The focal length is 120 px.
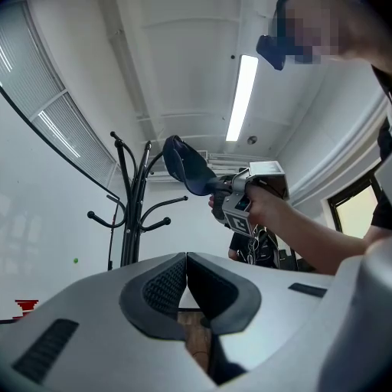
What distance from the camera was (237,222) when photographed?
0.21m

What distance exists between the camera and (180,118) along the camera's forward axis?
81.82 inches

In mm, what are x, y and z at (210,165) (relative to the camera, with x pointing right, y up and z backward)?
(334, 670, -2504)

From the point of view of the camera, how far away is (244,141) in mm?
2496

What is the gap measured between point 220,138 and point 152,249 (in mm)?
2809

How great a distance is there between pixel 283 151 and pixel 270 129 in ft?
2.32

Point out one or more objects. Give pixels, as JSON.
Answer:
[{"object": "cap", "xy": [188, 165]}]

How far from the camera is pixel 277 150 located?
2.62m

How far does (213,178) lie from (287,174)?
297.3cm

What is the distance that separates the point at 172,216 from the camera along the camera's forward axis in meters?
2.50

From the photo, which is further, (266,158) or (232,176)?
(266,158)

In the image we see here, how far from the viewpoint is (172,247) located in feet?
7.07

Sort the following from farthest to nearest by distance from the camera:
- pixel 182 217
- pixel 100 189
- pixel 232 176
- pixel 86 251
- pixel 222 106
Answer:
pixel 182 217
pixel 222 106
pixel 100 189
pixel 86 251
pixel 232 176

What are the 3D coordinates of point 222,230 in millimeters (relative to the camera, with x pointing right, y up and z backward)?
(582, -746, -2460)

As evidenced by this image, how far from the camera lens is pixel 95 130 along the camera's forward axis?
0.96 meters

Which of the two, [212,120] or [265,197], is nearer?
[265,197]

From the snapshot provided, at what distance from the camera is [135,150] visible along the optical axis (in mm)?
2027

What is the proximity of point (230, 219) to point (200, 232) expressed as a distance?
7.509 feet
